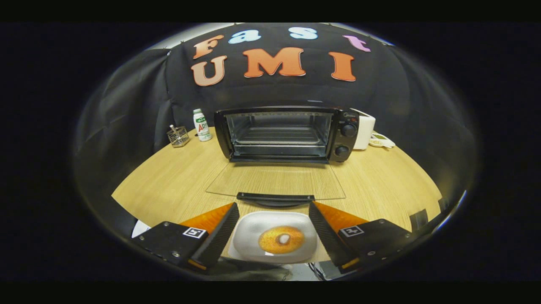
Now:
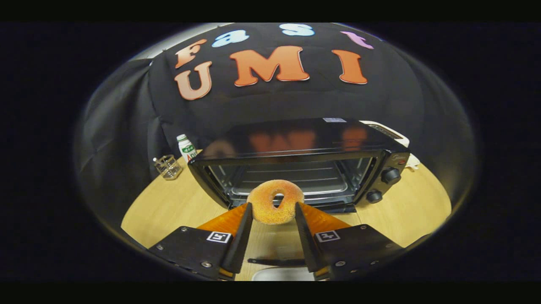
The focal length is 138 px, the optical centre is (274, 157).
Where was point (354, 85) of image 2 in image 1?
[343, 81]
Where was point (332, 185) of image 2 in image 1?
[309, 140]
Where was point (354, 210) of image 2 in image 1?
[327, 162]
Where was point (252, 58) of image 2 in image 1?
[261, 56]
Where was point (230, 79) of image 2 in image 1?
[240, 71]
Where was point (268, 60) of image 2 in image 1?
[273, 58]
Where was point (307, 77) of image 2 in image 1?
[304, 73]
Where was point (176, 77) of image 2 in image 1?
[192, 67]
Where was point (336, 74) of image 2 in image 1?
[329, 72]
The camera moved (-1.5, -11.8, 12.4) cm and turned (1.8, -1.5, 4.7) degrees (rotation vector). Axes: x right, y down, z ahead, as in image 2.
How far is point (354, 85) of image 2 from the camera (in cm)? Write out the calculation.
Same point in image 1: (343, 81)
Lens distortion: too large to triangulate
Depth ≈ 56.8 cm
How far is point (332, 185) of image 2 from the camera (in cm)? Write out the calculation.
Same point in image 1: (309, 140)
Lens distortion: too large to triangulate
Depth ≈ 26.2 cm
